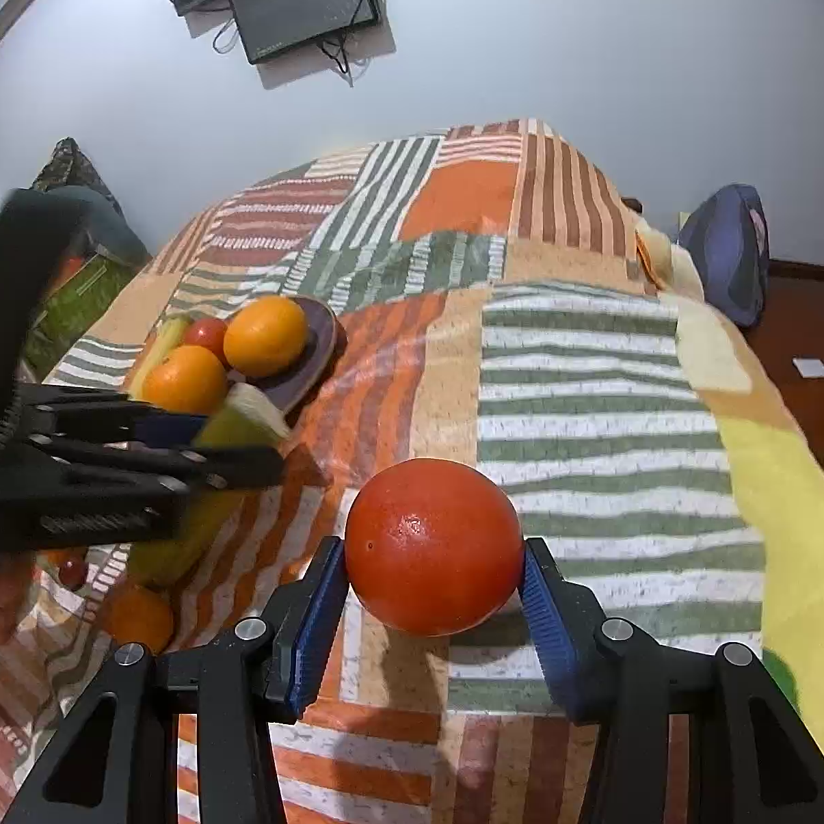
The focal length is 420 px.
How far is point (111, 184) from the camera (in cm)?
101.6
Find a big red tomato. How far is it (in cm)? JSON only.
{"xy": [435, 544], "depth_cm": 9.6}
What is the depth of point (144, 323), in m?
0.420
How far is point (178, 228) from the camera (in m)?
1.214
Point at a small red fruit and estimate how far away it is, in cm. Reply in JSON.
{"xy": [74, 572], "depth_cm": 19.2}
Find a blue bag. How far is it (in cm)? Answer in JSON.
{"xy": [726, 247], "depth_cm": 89.2}
